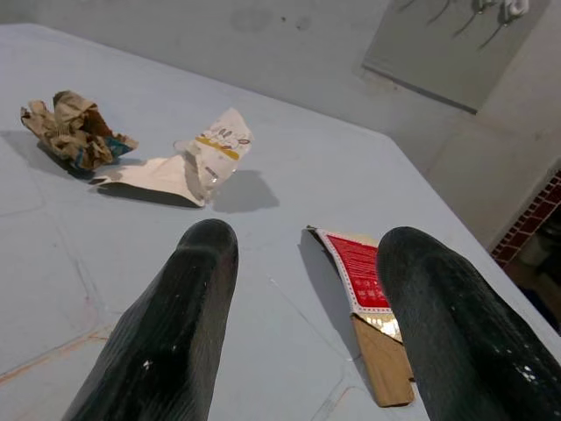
(1) What is the depth value of the spot at pixel column 341, row 94 in centimetres? Reply in plain English.
Solution: The camera's distance to the spot at pixel column 341, row 94 comes out to 83.8 centimeters.
(2) Say the depth of the spot at pixel column 393, row 341. (Unit: centimetres) Reply in plain English.
Solution: The photo places the spot at pixel column 393, row 341 at a depth of 23.5 centimeters.
(3) For the spot at pixel column 102, row 301 and the spot at pixel column 71, row 125, whose distance to the camera is larger? Reply in plain English.
Solution: Comparing the spot at pixel column 102, row 301 with the spot at pixel column 71, row 125, the object at greater depth is the spot at pixel column 71, row 125.
(4) How far is the spot at pixel column 1, row 344 from me, looking through this camera in centimetres? Reply in plain English.
Solution: From where the picture was taken, the spot at pixel column 1, row 344 is about 16.4 centimeters away.
(5) Say the depth of the spot at pixel column 452, row 111. (Unit: centimetres) Reply in plain English.
Solution: The camera's distance to the spot at pixel column 452, row 111 comes out to 83.6 centimeters.
